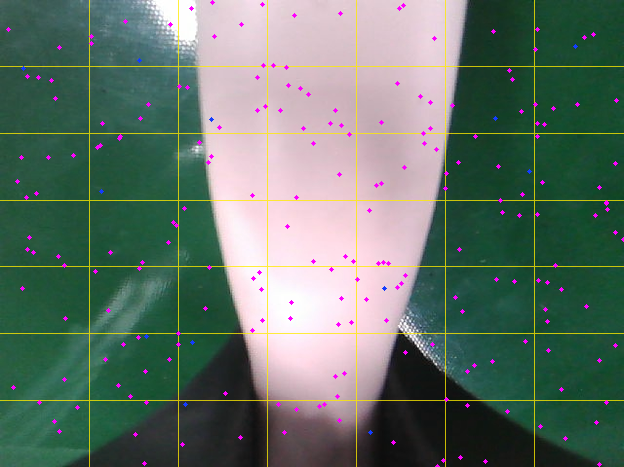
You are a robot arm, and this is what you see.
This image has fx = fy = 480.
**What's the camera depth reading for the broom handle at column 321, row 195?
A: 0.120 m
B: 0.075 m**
B

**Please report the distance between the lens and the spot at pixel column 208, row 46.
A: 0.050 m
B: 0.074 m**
B

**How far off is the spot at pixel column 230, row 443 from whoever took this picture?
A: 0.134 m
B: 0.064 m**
B

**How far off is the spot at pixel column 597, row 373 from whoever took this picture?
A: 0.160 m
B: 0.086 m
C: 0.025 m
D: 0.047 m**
A

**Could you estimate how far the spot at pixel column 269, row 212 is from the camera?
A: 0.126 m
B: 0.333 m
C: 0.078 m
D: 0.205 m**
C

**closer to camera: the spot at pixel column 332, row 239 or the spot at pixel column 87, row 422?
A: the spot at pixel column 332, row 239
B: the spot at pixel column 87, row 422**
A

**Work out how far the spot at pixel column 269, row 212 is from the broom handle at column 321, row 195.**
0.009 m

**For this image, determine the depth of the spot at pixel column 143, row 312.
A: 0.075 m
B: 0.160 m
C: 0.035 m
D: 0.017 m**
B

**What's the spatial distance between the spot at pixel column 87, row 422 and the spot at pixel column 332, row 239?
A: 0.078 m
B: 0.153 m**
B

